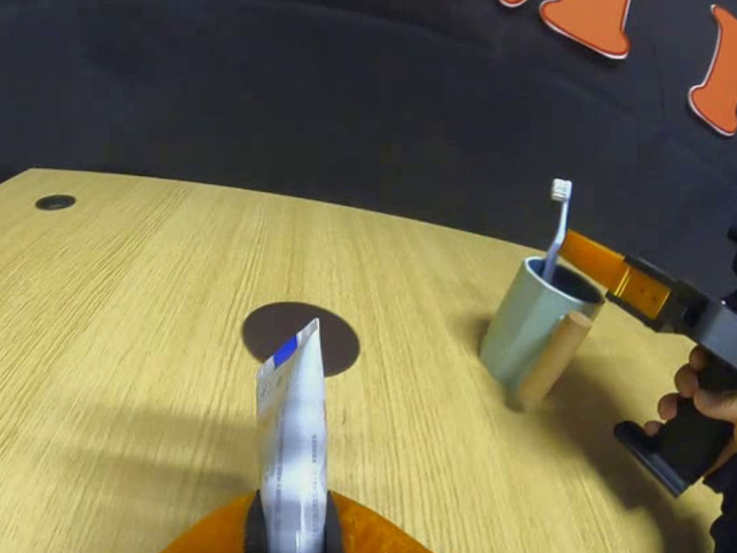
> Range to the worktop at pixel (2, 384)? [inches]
9.0 inches
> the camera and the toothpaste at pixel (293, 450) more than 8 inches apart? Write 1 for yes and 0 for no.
0
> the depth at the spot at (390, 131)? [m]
0.695 meters
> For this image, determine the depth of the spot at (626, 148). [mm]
579 millimeters
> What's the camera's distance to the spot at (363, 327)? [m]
0.422 meters
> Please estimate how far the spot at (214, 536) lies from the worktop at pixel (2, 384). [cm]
27.0 centimeters
